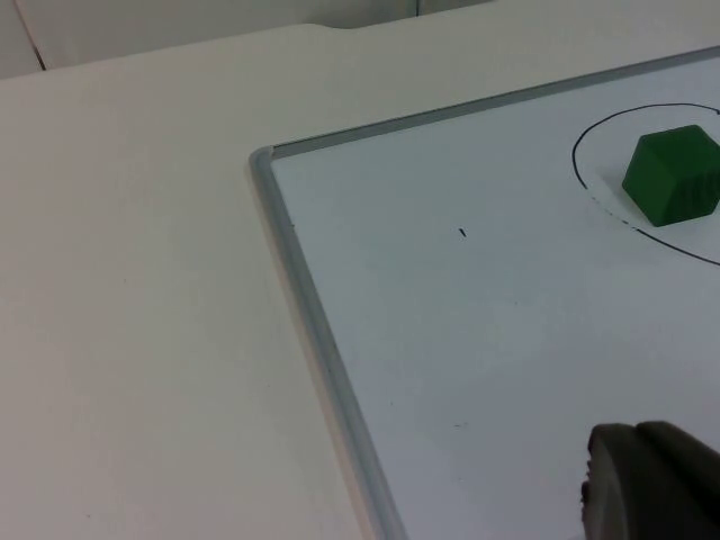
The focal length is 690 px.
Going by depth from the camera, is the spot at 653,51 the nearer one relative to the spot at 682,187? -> No
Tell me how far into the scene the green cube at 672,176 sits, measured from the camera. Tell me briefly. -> In this image, the depth of the green cube at 672,176 is roughly 488 mm.
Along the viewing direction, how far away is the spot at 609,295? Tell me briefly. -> The spot at 609,295 has a depth from the camera of 478 mm.
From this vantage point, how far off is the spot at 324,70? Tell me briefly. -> The distance from the camera to the spot at 324,70 is 677 mm.
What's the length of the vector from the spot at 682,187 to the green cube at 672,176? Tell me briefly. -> Between the spot at 682,187 and the green cube at 672,176, the distance is 11 mm.
